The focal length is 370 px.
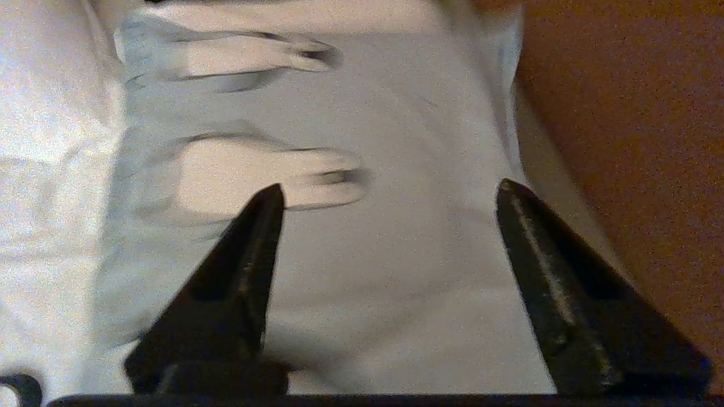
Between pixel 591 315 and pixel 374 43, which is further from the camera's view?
pixel 374 43

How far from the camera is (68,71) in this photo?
0.446 meters

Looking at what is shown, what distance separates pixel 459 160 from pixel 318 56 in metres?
0.224

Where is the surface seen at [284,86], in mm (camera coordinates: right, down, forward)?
(-94, -144, 439)

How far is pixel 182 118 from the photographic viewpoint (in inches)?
15.92

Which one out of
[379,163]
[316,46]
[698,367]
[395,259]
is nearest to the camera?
[698,367]

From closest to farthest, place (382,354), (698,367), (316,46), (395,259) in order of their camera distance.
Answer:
(698,367)
(382,354)
(395,259)
(316,46)

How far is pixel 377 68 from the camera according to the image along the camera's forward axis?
0.472m

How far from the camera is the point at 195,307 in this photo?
7.5 cm

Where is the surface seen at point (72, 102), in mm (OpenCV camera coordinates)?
(-358, -129, 447)

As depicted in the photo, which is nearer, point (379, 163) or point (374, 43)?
point (379, 163)

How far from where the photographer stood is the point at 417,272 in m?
0.355

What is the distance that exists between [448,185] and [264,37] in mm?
297

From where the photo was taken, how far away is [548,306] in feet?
0.272

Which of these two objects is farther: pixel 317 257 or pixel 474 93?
pixel 474 93

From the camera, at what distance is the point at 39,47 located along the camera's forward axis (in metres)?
0.430

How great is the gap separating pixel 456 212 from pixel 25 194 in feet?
1.658

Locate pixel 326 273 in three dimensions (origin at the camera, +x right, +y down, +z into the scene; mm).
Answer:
(-35, 63, 347)

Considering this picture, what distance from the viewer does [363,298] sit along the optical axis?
34.0 cm

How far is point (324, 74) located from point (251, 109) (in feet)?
0.341

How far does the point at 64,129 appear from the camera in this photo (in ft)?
1.464

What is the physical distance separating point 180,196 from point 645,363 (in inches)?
15.18

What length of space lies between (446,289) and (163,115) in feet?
1.178
